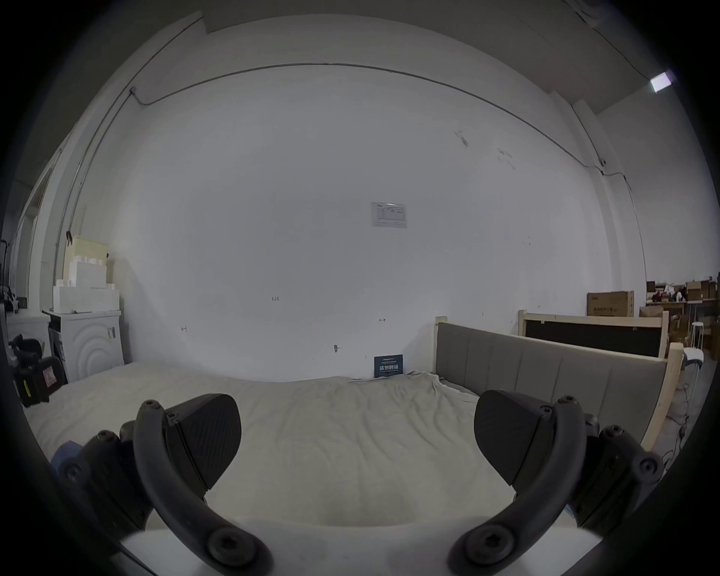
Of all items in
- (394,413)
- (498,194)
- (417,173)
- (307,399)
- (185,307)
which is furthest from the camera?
(498,194)

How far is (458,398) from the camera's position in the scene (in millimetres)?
757

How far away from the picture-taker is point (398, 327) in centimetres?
124.5

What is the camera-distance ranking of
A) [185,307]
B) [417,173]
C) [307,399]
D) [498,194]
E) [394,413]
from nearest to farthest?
[394,413]
[307,399]
[185,307]
[417,173]
[498,194]

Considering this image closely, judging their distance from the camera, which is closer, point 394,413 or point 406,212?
point 394,413

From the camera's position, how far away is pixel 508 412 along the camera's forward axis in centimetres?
6.0

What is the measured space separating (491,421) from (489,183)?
1.930 metres

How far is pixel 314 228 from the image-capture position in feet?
3.925

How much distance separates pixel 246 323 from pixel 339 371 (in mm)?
609

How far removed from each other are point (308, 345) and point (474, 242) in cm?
130.5

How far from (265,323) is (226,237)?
0.576 metres

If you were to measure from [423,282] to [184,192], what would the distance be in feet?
5.781

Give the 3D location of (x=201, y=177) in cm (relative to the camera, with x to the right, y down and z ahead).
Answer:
(-110.3, -77.4, 108.1)

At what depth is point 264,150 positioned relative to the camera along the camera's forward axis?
1159 millimetres

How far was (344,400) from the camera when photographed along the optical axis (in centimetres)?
85.6

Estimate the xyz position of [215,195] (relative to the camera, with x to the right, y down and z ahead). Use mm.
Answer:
(-945, -611, 1099)

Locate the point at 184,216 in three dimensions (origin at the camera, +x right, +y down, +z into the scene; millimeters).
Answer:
(-1179, -487, 1057)

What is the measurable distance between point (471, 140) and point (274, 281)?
1.962 meters

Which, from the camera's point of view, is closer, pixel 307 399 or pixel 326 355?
pixel 307 399

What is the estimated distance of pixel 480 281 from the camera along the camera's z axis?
1.352m

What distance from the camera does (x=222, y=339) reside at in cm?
107.5

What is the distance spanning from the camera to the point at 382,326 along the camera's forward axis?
4.037 ft

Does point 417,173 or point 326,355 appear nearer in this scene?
point 326,355
